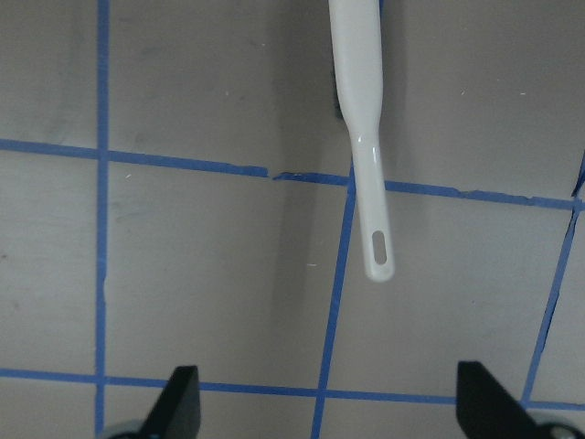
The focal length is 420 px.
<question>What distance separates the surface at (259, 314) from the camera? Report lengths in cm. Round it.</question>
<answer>44 cm</answer>
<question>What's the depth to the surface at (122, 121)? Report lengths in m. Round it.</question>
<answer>0.39 m</answer>
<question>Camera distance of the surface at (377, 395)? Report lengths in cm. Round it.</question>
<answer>48 cm</answer>
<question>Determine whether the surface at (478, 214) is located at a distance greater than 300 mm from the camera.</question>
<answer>Yes</answer>
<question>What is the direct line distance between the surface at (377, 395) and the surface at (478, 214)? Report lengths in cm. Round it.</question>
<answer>23 cm</answer>
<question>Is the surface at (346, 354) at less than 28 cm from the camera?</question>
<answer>No</answer>
